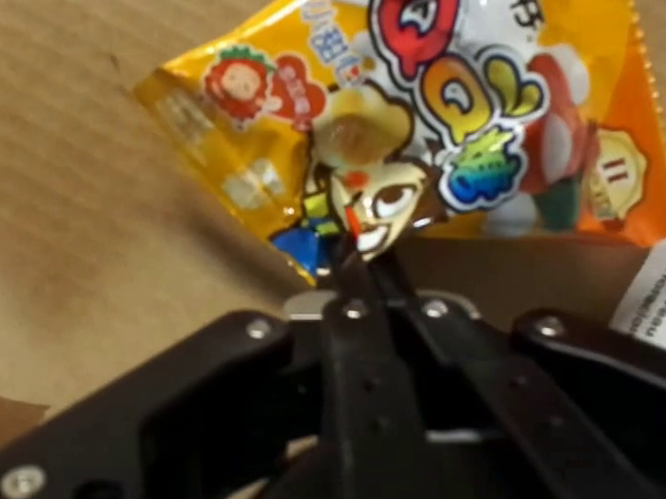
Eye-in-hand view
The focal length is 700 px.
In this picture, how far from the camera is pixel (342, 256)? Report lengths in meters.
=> ~0.155 meters.
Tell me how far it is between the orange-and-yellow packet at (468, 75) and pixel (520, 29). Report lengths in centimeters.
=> ~1.2 centimeters.
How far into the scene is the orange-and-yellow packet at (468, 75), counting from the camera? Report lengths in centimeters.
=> ~14.1 centimeters.
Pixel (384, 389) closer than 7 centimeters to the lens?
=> Nope.
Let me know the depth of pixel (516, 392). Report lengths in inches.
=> ~4.0 inches.
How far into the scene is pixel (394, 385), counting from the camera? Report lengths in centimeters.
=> ~10.1 centimeters.
